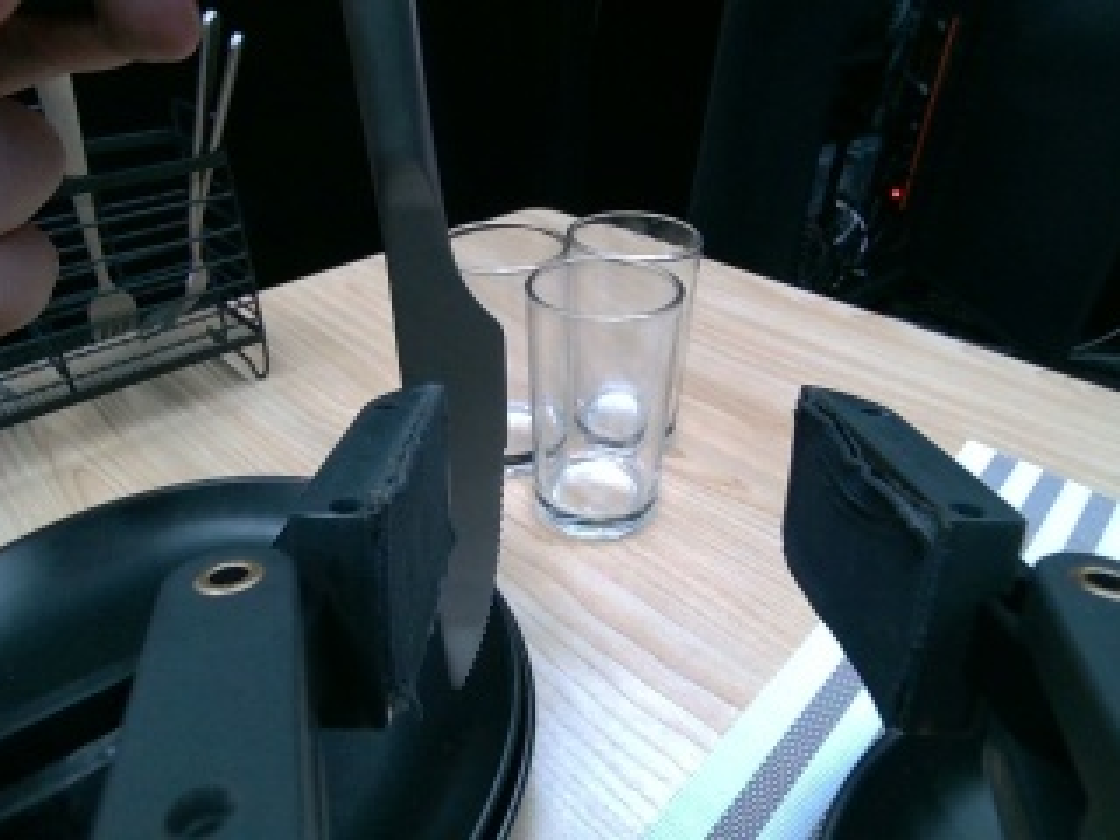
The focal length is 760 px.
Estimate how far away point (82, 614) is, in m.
0.27
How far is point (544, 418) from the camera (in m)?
0.32
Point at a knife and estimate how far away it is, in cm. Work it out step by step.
Pixel: (432, 330)
Edges: (395, 342), (499, 325)
Span in the image = sqrt((499 - 395)^2 + (342 - 325)^2) = 105 px
True span ≈ 2.1 cm
Depth = focal length * true span / span in the image = 760 * 2.1 / 105 = 15.2 cm
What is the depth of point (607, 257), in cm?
32.6
